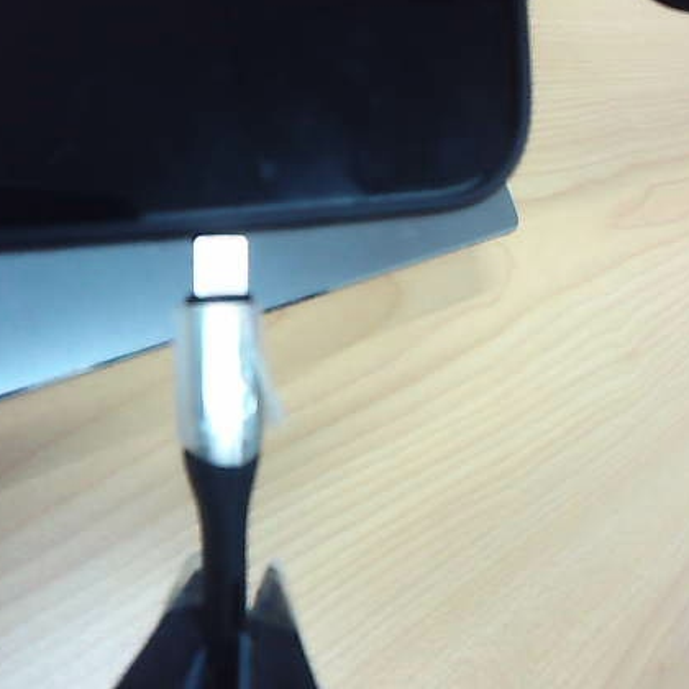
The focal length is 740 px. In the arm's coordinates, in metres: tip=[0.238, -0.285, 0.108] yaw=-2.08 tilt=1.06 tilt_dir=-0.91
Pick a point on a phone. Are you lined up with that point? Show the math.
Phone: pixel (159, 50)
Going straight down, the gripper lands at: (36, 607)
Error right in the picture ≈ -0.031 m (measured in the arm's xy plane; from this camera angle, the point appears right of the landing spot)
Error up in the picture ≈ 0.049 m
Picture right, in the arm's axes = (cos(yaw), sin(yaw)) = (cos(-2.08), sin(-2.08)) = (-0.487, -0.873)
Picture up, in the arm's axes = (-sin(yaw), cos(yaw)) = (0.873, -0.487)
Move = error right * picture right + error up * picture up = -0.031 * (-0.487, -0.873) + 0.049 * (0.873, -0.487) = (0.058, 0.003) m
Target = tip + move = (0.238, -0.285) + (0.058, 0.003) = (0.296, -0.282) m
Length of the move = sqrt(0.058^2 + 0.003^2) = 0.058 m
Lined up (within 0.02 m)? 0.058 >= 0.02, so no
